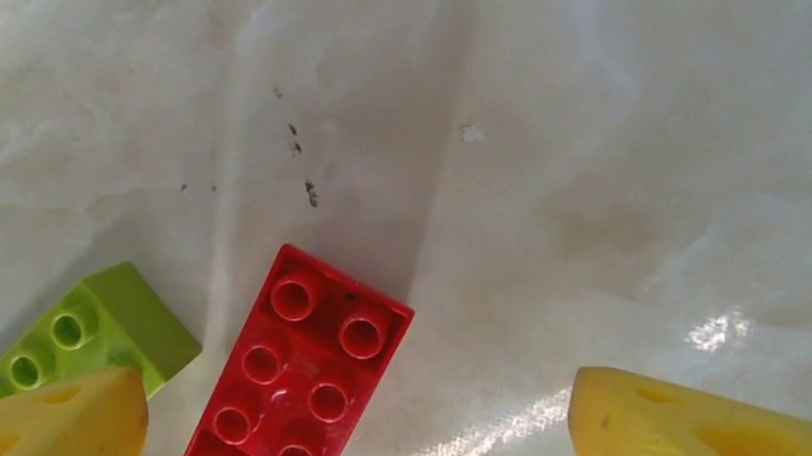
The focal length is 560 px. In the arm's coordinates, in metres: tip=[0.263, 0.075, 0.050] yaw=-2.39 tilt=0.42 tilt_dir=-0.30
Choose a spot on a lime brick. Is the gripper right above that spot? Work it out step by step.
Lime brick: pixel (86, 328)
Spot straight below the gripper: (381, 347)
Offset right in the picture ≈ -0.067 m
Offset up in the picture ≈ 0.001 m
Picture right, in the arm's axes = (cos(yaw), sin(yaw)) = (cos(-2.39), sin(-2.39)) = (-0.731, -0.683)
Picture up, in the arm's axes = (-sin(yaw), cos(yaw)) = (0.683, -0.731)
Move = offset right · picture right + offset up · picture up = -0.067 · (-0.731, -0.683) + 0.001 · (0.683, -0.731) = (0.050, 0.045) m
Target = tip + move = (0.263, 0.075) + (0.050, 0.045) = (0.313, 0.120) m
Length of the move = √(0.050² + 0.045²) = 0.067 m
Lined up (within 0.02 m)? 0.067 ≥ 0.02, so no
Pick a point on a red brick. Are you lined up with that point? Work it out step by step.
Red brick: pixel (291, 384)
Spot straight below the gripper: (381, 347)
Offset right in the picture ≈ -0.019 m
Offset up in the picture ≈ -0.011 m
Picture right, in the arm's axes = (cos(yaw), sin(yaw)) = (cos(-2.39), sin(-2.39)) = (-0.731, -0.683)
Picture up, in the arm's axes = (-sin(yaw), cos(yaw)) = (0.683, -0.731)
Move = offset right · picture right + offset up · picture up = -0.019 · (-0.731, -0.683) + (-0.011) · (0.683, -0.731) = (0.006, 0.021) m
Target = tip + move = (0.263, 0.075) + (0.006, 0.021) = (0.269, 0.096) m
Length of the move = √(0.006² + 0.021²) = 0.022 m
Lined up (within 0.02 m)? 0.022 ≥ 0.02, so no
